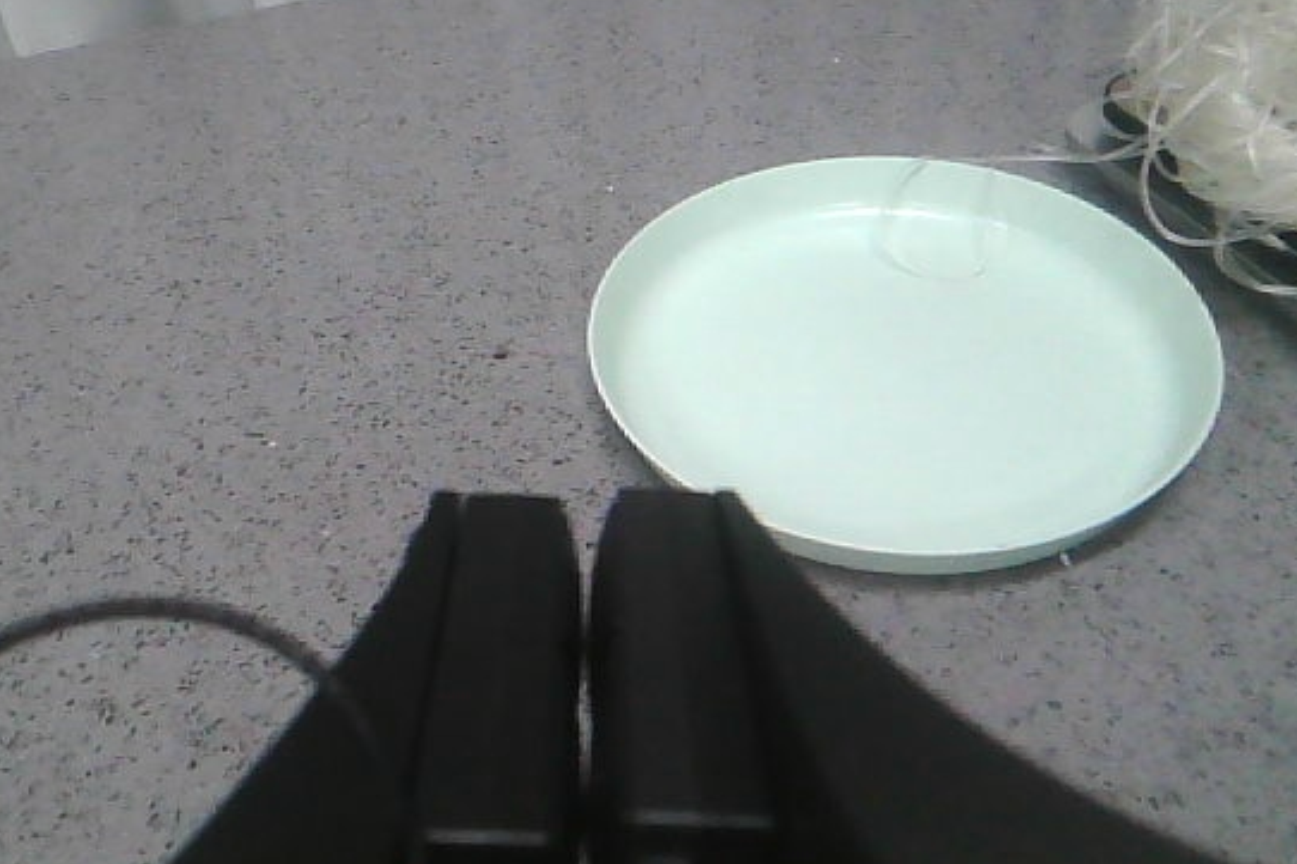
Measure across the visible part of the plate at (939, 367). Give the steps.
Actual span ≈ 17.7 cm
Opposite edges: (592, 366), (1221, 366)
Apparent span = 1221 - 592 = 629 px
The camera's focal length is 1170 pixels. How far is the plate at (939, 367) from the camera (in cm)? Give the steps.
Depth = focal length * actual span / apparent span = 1170 * 17.7 / 629 = 32.9 cm
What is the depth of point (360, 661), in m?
0.09
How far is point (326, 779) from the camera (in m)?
0.07
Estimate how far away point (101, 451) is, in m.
0.37
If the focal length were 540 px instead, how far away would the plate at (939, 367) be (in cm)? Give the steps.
Depth = focal length * actual span / apparent span = 540 * 17.7 / 629 = 15.2 cm
